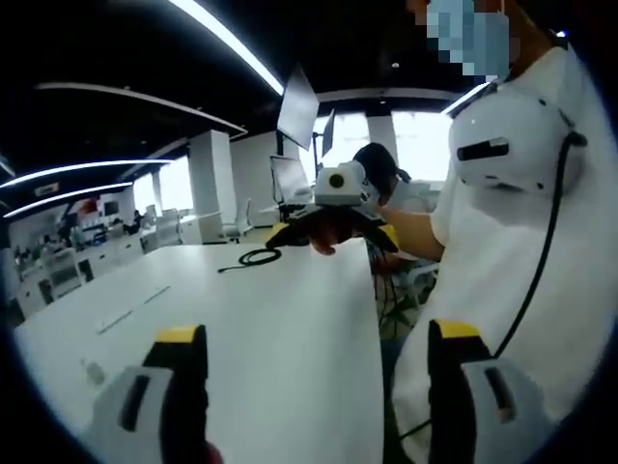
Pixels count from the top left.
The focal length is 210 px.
From the lens, point (327,139) is about 5.4 ft away.
In this image, the depth of point (426,174) is roughly 13.5 ft.
The depth at point (206,178) is 13.2 ft.
The camera sees point (418,276) at a depth of 2.7 ft.
